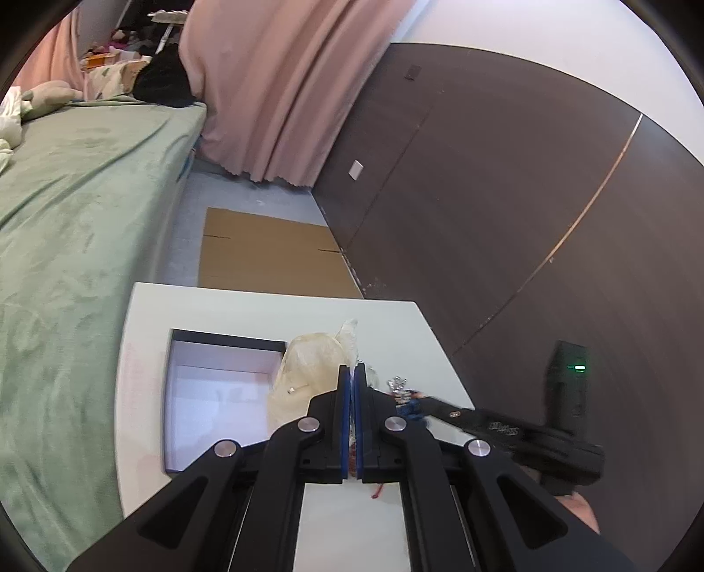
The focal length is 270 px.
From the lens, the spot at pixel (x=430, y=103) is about 87.6cm away.
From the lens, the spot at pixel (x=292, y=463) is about 6.1cm away.
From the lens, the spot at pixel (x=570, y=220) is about 49.2cm away.
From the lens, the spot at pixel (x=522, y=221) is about 61.3cm away.
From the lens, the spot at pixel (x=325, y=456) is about 6.9cm away.
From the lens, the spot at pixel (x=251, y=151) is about 132.6cm away.
